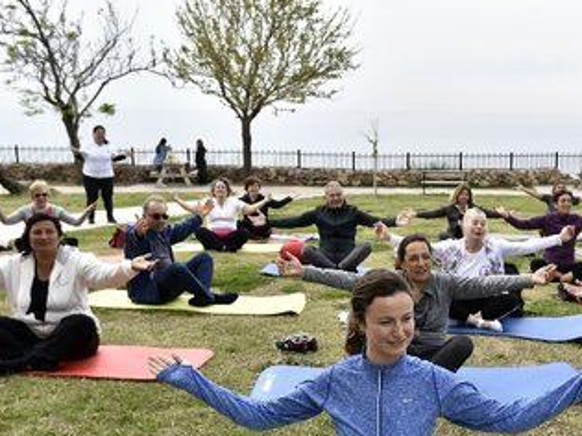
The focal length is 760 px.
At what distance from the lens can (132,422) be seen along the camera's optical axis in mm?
5170

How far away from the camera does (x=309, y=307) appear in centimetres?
848

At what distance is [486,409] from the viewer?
296 centimetres

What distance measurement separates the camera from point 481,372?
19.4 ft

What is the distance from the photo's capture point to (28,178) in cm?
2795

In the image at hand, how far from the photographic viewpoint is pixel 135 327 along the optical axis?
7767 millimetres

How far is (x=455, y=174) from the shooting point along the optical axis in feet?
87.6

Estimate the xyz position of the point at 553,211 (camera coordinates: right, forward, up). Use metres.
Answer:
(3.50, 9.79, 0.09)

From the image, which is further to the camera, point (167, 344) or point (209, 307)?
point (209, 307)

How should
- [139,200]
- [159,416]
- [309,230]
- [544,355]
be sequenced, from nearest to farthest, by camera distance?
1. [159,416]
2. [544,355]
3. [309,230]
4. [139,200]

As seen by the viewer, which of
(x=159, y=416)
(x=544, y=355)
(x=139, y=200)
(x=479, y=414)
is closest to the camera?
(x=479, y=414)

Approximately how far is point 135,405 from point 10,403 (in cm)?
87

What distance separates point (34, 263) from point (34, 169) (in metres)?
23.8

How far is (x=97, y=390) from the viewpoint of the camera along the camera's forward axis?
5.77 m

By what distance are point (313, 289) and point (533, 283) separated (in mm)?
4646

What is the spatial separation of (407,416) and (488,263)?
4338mm

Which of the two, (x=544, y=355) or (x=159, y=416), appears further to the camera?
(x=544, y=355)

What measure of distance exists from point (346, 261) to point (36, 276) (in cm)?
416

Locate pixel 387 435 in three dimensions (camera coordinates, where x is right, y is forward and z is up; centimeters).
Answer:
(38, 294, -86)

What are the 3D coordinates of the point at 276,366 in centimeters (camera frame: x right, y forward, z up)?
(-11, 619, -121)

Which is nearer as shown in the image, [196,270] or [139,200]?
[196,270]

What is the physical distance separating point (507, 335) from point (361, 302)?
4.47 metres

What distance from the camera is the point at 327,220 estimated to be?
9910 millimetres
